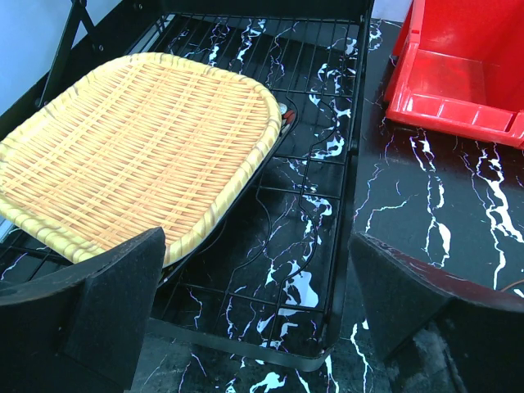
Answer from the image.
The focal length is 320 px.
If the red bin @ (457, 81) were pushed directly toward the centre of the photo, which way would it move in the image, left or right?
left

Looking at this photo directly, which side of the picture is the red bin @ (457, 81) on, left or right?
right

